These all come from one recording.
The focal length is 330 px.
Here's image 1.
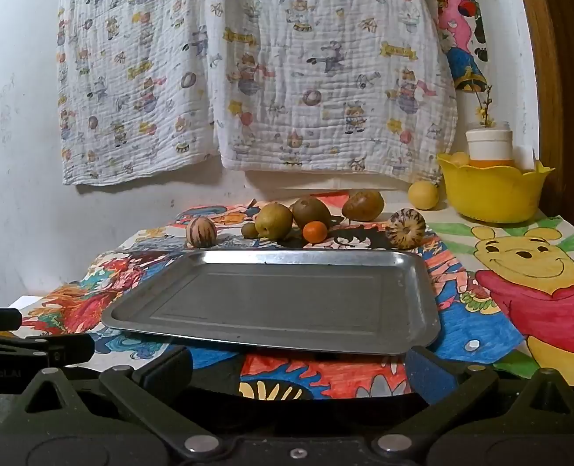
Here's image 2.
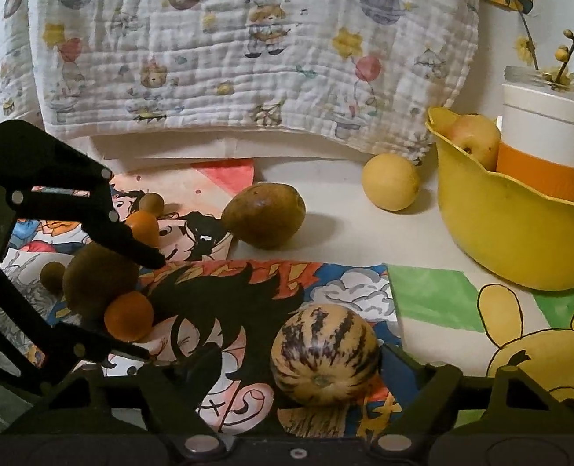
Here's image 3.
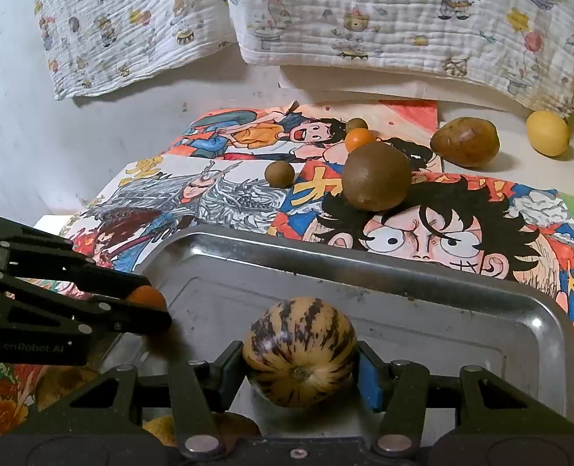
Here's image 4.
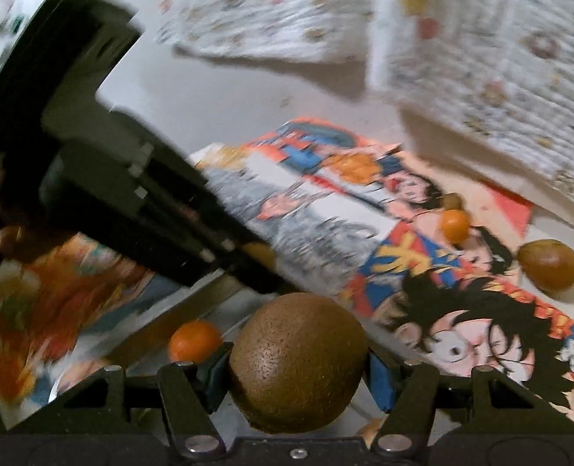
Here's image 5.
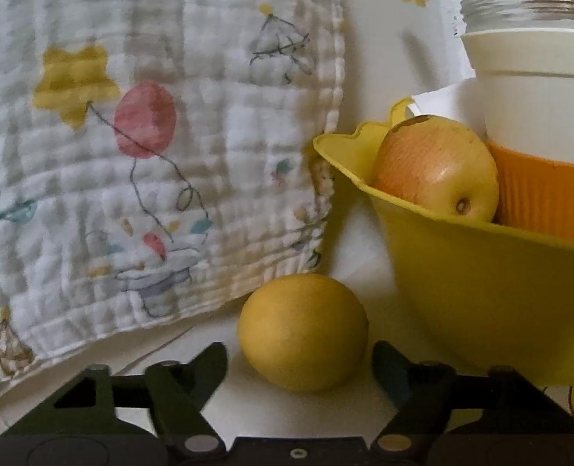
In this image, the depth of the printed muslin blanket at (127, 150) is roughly 100 mm.
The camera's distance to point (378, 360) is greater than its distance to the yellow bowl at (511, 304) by 41 mm.
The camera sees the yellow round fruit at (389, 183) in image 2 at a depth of 297 mm.
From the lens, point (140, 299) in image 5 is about 118 mm away.
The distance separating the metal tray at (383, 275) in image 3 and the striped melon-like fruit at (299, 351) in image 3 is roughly 101 mm.
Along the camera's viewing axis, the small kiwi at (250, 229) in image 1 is 514 mm out.
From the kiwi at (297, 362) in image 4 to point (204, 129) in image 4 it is 682 mm.
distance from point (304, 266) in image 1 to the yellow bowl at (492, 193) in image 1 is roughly 305 mm
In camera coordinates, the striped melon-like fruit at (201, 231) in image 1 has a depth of 491 mm.
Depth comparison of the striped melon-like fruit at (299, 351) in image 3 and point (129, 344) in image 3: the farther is point (129, 344) in image 3.
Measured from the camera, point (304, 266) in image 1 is 388 mm away.
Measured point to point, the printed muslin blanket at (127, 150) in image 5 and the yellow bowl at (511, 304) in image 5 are 130 mm apart.
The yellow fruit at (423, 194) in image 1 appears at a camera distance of 567 mm.
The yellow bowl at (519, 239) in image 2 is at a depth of 183 mm.
